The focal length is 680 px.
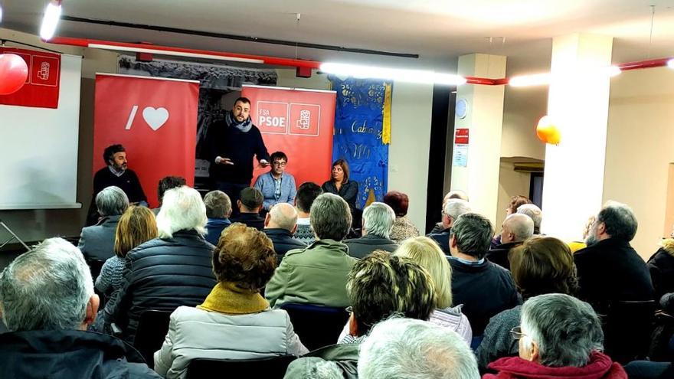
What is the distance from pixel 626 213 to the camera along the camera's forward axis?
4.10 m

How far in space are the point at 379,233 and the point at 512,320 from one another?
1645 millimetres

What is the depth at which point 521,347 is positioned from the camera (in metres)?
2.04

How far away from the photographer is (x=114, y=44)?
689 centimetres

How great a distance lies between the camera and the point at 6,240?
8.05 m

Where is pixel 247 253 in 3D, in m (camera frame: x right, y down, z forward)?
(-0.34, 0.24, 2.57)

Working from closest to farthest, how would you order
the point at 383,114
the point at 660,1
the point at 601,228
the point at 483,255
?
the point at 483,255 → the point at 601,228 → the point at 660,1 → the point at 383,114

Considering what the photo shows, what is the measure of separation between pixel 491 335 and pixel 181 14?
5690 millimetres

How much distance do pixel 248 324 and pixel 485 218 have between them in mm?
1505

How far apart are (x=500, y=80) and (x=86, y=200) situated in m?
5.70

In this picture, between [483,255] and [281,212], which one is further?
[281,212]

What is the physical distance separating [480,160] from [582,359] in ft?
23.7

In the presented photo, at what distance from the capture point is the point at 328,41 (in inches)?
341

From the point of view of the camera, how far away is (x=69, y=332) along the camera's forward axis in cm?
159

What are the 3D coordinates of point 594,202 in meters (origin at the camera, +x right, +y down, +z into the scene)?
(2.85, 0.14, 7.52)

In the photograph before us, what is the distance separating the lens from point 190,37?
28.6ft

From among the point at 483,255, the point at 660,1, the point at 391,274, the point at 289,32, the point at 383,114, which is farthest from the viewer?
the point at 383,114

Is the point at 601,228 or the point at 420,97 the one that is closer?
the point at 601,228

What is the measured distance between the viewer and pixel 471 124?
8906 mm

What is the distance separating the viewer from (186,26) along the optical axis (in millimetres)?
7957

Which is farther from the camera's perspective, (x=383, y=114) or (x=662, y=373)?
(x=383, y=114)

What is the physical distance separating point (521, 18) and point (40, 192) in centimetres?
561

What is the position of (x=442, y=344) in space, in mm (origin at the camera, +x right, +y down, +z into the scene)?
(185, 274, 1197)
